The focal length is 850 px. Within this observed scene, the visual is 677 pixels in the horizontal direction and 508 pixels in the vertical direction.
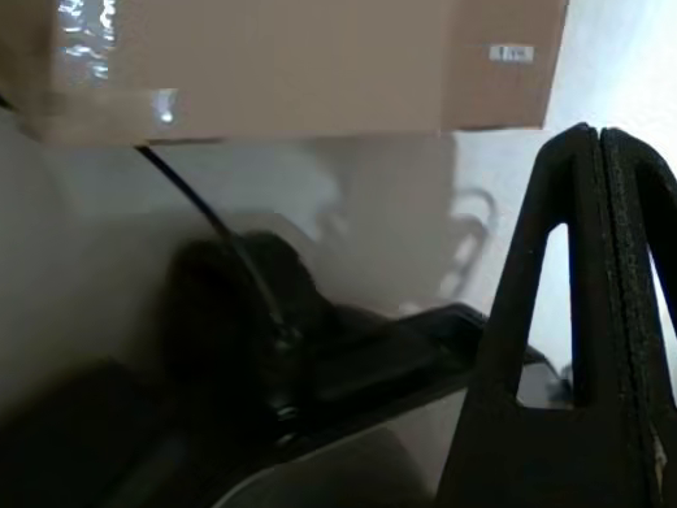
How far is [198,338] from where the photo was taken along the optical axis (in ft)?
2.208

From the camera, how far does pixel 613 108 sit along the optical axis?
0.842 meters

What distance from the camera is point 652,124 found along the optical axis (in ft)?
2.900

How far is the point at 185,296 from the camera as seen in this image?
68.3cm

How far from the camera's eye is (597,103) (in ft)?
2.721

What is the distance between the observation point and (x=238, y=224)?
2.308 ft

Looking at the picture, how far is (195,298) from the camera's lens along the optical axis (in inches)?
26.54

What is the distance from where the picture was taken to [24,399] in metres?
0.672
